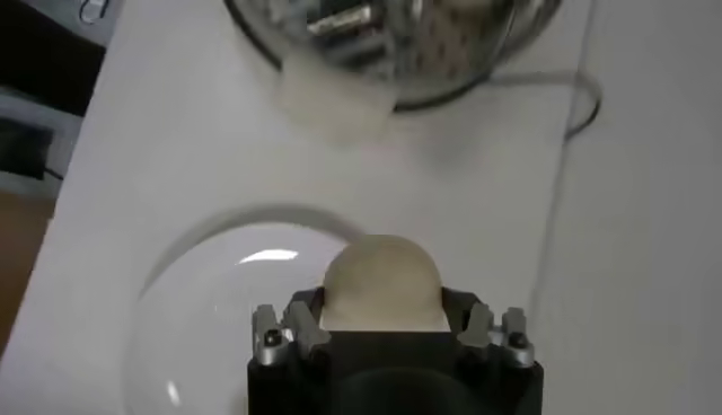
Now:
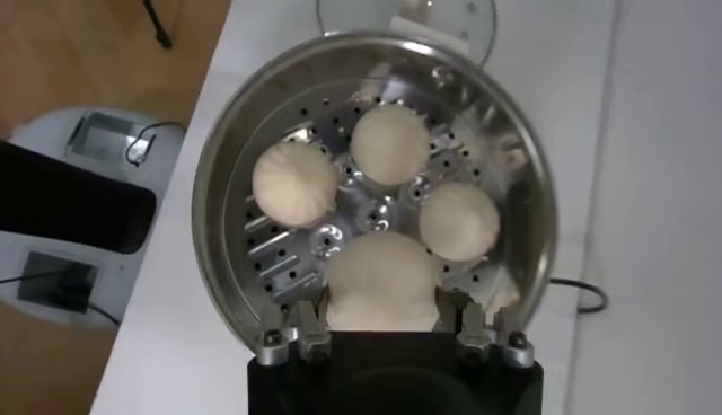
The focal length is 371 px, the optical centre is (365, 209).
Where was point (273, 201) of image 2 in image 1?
out of view
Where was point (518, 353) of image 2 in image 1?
on the gripper
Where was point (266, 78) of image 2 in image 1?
out of view
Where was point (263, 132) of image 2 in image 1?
out of view
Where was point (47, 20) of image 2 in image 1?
out of view
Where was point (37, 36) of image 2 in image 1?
out of view
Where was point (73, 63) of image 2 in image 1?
out of view
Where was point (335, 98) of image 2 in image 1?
out of view
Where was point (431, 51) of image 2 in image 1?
out of view
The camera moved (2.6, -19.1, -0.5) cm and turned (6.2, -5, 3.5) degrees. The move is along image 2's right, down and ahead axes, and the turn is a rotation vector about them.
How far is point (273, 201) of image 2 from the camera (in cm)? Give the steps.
In image 1: out of view, so can't triangulate
Depth by eye ≈ 31.3 cm
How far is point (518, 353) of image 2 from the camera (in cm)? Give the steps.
In image 1: it moves with the camera, so can't triangulate
Depth by eye ≈ 14.6 cm
